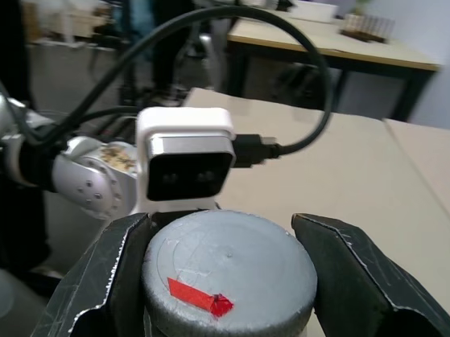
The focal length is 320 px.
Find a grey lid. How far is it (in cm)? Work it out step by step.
Location: (230, 273)
Edge pixels: (144, 258), (311, 309)
Apparent size = √((311 − 144)² + (309 − 258)²) = 175 px
Actual size ≈ 4.3 cm
Depth = focal length × actual size / apparent size = 320 × 4.3 / 175 = 7.9 cm
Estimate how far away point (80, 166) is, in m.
0.252
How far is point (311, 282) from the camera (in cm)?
7.9
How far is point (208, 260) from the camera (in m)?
0.082
